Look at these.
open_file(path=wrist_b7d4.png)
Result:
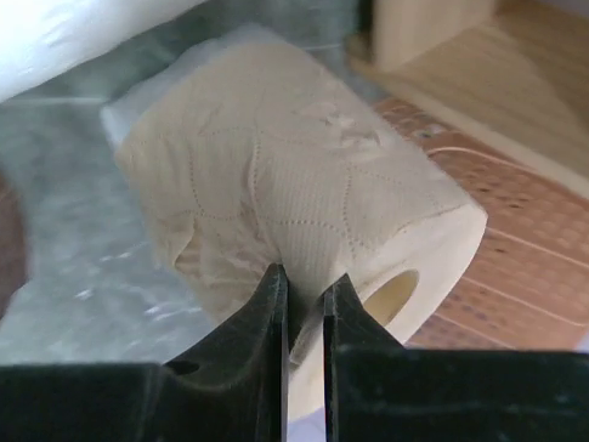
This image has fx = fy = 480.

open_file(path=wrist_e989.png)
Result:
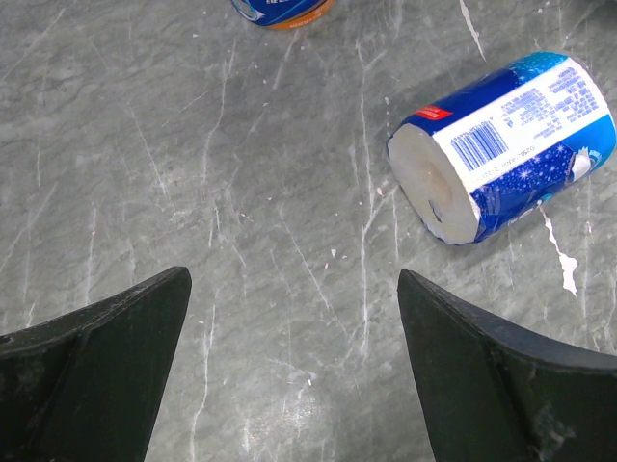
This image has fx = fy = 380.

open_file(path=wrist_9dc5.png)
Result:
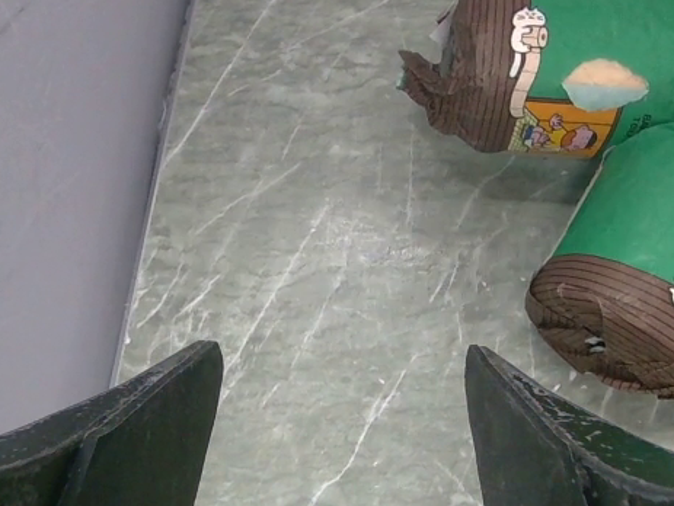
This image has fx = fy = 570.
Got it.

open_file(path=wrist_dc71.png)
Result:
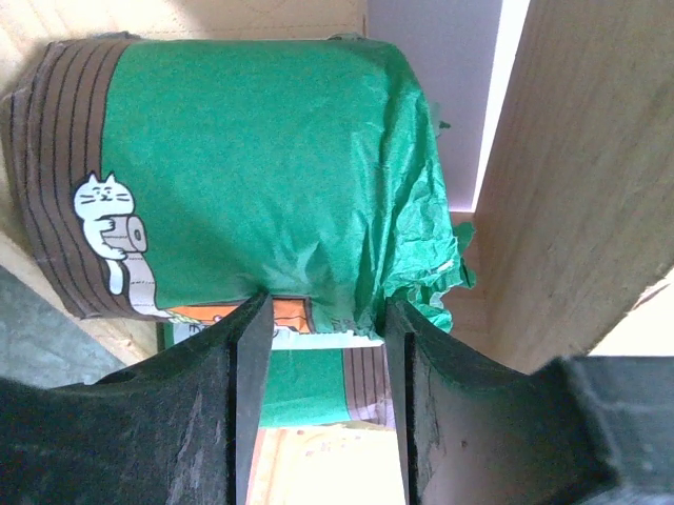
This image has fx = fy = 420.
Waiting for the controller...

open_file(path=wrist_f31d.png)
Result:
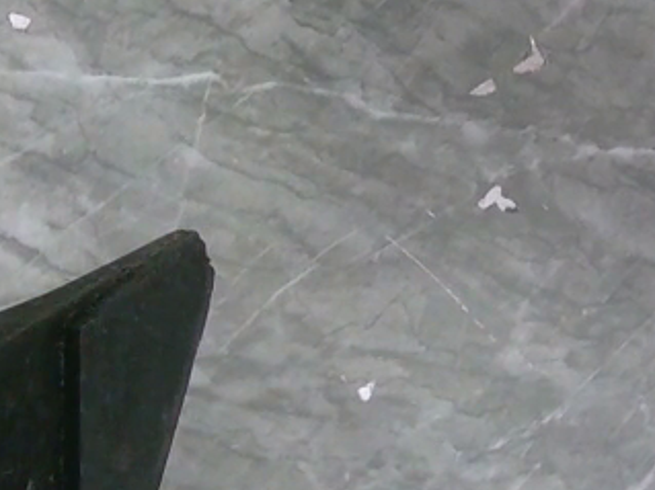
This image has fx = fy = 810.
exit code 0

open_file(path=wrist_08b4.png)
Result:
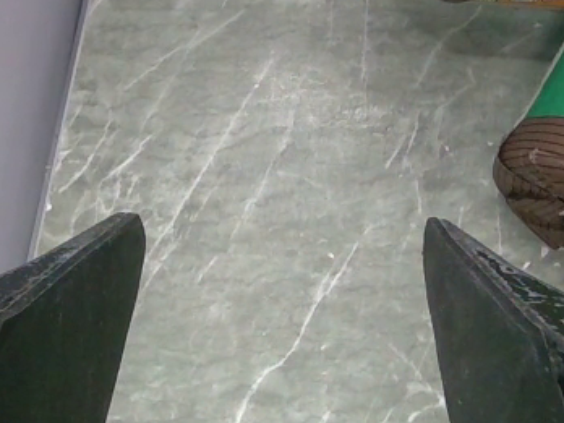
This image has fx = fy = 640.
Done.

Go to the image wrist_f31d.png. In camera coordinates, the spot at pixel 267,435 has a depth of 24.2 centimetres.
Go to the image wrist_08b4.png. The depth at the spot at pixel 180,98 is 40.7 centimetres.
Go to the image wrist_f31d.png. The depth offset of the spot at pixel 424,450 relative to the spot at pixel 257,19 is 4.3 centimetres.
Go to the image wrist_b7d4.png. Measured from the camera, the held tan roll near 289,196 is 13.4 centimetres away.
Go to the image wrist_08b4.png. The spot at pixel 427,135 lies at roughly 38.6 centimetres from the camera.
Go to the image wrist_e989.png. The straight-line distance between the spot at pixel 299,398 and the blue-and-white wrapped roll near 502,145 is 24.8 centimetres.
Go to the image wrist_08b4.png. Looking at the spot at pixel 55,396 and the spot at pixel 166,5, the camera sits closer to the spot at pixel 55,396.
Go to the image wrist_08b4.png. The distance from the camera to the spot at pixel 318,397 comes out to 37.6 centimetres.
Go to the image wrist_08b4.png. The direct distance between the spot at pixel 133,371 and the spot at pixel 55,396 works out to 29.5 centimetres.
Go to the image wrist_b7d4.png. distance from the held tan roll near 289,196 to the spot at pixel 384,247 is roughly 3.0 centimetres
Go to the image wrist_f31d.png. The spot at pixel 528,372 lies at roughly 24.8 centimetres from the camera.
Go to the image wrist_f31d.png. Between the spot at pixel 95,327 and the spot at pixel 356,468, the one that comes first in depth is the spot at pixel 95,327.
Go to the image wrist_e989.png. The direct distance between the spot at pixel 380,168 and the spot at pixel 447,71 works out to 11.2 centimetres.
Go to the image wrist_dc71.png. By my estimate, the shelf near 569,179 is 18.0 centimetres from the camera.
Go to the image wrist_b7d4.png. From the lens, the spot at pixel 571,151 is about 28.2 centimetres away.
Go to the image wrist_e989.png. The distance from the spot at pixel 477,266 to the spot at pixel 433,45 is 20.5 centimetres.
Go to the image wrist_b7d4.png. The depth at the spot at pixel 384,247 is 13.0 centimetres.
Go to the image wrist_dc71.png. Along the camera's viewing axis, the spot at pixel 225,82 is 12.8 centimetres out.
